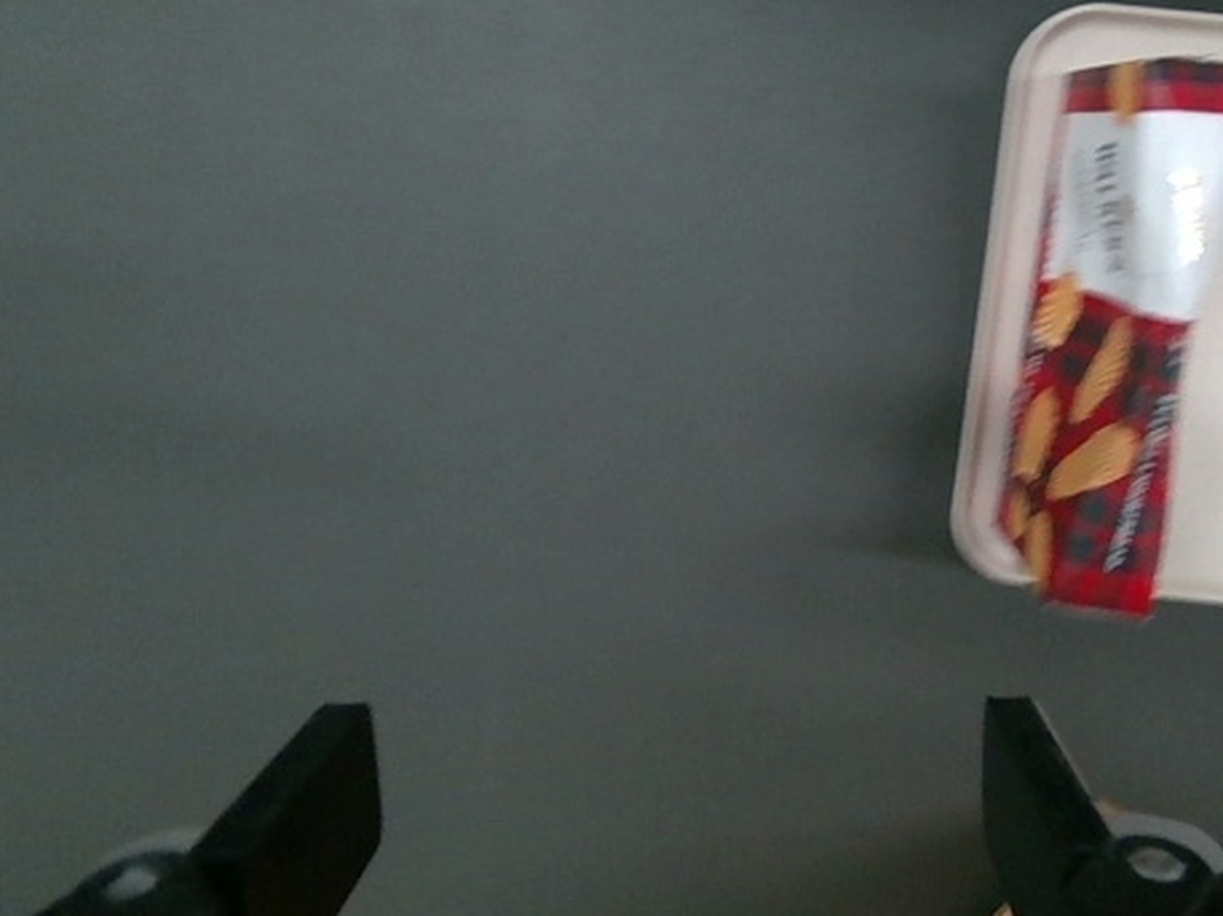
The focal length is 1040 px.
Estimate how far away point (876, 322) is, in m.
0.483
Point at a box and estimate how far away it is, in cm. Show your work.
Location: (1117, 325)
Edge pixels: (1058, 600), (1166, 59)
Size in the image = √((1166 - 1058)² + (600 - 59)²) = 552 px
Actual size ≈ 21.0 cm
Distance from the camera = focal length × actual size / size in the image = 1040 × 21.0 / 552 = 39.6 cm
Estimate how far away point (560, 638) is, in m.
0.522
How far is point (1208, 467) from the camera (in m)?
0.486
